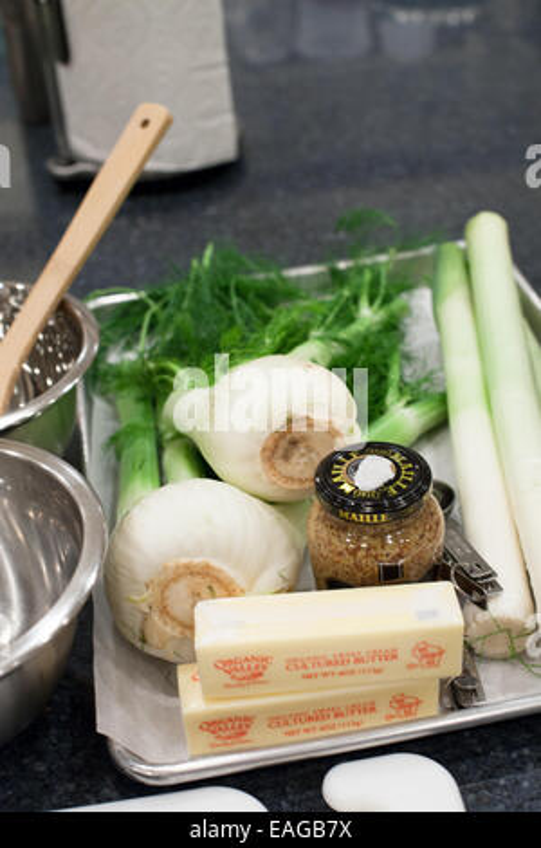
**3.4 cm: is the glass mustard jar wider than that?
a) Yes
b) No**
a

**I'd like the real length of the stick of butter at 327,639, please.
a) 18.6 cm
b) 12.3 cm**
b

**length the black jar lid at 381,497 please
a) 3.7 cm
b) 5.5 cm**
b

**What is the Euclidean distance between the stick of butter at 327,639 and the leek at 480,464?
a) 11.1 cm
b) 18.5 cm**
b

